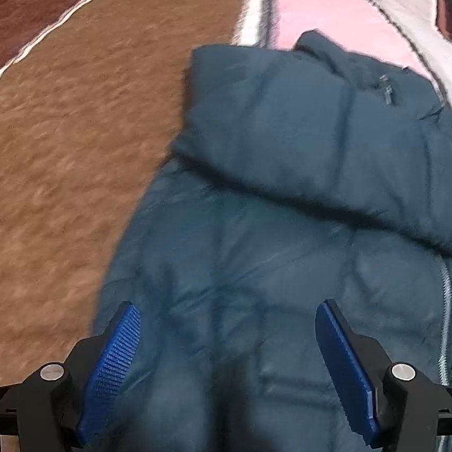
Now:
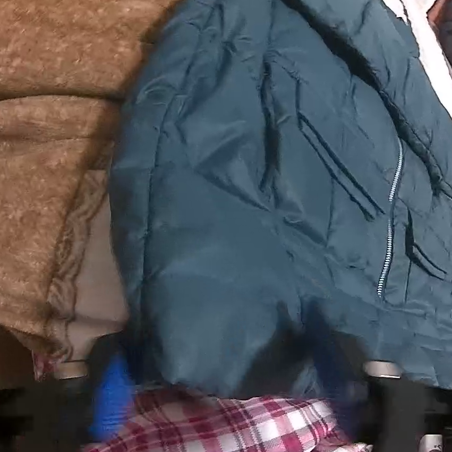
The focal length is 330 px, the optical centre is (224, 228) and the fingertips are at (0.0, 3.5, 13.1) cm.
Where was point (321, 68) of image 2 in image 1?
[298, 266]
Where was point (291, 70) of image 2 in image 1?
[252, 303]
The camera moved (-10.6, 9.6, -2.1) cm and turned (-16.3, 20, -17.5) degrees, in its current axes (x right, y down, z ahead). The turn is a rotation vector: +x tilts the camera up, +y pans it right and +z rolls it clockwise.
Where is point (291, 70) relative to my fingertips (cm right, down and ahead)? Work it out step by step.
Same point in image 1: (252, 303)
Lens distortion: large, but it has little effect on this depth
Without the rotation = (252, 303) rotated by (16.3, -20, 17.5) degrees = (126, 196)
Parallax in x = 126 - 291 = -165 px
Pixels from centre = 126 - 224 = -98 px
Depth = (focal length * move right - pixels from centre * move ahead) / parallax = (330 * (-10.6) - (-98) * (-2.1)) / (-165) = (-3498 - 205.8) / (-165) = -3703.8 / (-165) = 22.4 cm
Right of the camera ≈ 5.1 cm
Down from the camera ≈ -11.9 cm
Offset = (right, down, depth) - fingertips = (5.1, -11.9, 22.4) - (0.0, 3.5, 13.1) = (5.1, -15.4, 9.3) cm
Between the fingers? no
